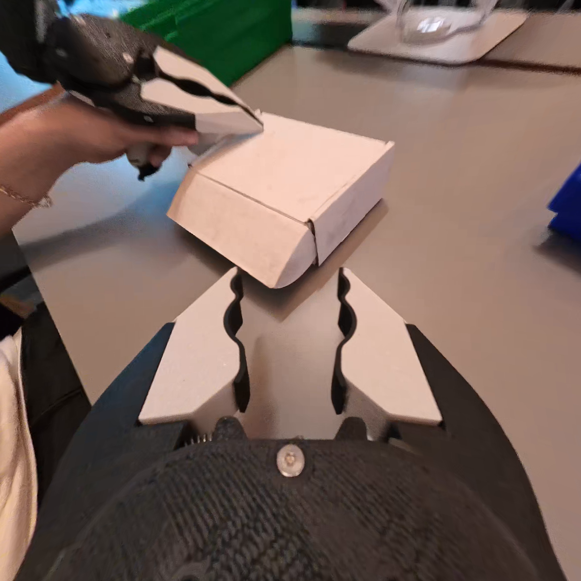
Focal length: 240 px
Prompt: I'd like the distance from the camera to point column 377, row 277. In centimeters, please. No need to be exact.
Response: approximately 20 centimeters

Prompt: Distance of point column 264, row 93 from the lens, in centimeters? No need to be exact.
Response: approximately 40 centimeters

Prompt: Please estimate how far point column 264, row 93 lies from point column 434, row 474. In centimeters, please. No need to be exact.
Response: approximately 51 centimeters

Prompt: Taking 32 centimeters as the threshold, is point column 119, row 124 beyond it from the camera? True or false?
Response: false

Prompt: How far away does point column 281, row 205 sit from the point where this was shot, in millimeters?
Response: approximately 183 millimeters

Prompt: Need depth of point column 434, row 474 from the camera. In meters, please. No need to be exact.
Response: approximately 0.05 meters

